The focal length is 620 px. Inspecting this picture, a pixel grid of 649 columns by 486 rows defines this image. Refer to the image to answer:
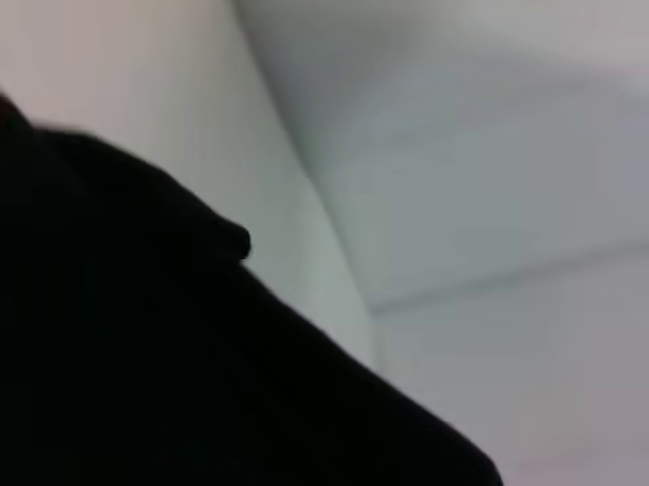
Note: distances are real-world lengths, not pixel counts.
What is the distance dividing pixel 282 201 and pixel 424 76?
282 mm

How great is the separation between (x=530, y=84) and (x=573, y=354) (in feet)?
1.54

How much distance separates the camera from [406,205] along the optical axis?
102.9 centimetres

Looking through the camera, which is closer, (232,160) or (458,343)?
(232,160)

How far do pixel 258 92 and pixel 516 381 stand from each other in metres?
0.66

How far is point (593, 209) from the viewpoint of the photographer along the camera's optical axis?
1.03 m

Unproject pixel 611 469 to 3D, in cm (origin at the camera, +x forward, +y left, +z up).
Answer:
(93.1, -44.0, -33.4)

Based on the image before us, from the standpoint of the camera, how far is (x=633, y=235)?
1.07 m

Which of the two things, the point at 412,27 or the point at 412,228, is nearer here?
the point at 412,27

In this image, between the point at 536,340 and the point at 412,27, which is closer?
the point at 412,27

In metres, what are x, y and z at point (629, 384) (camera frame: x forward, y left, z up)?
(0.998, -0.499, -0.221)

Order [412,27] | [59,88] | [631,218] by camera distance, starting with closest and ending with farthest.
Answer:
1. [59,88]
2. [412,27]
3. [631,218]

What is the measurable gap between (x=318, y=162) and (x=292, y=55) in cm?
18.0

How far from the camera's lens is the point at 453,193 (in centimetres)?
101.2

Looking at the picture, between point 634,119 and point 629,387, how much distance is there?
1.380 feet

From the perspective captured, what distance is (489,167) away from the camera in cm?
97.8

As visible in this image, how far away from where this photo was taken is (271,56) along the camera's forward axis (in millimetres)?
859

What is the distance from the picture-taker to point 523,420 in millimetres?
1022

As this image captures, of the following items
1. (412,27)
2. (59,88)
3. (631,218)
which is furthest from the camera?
(631,218)

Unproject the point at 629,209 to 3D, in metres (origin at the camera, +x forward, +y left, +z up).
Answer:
(1.035, -0.517, 0.062)

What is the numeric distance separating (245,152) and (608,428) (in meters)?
0.72

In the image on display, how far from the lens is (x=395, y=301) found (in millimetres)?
1179

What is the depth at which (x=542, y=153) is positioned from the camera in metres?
0.96
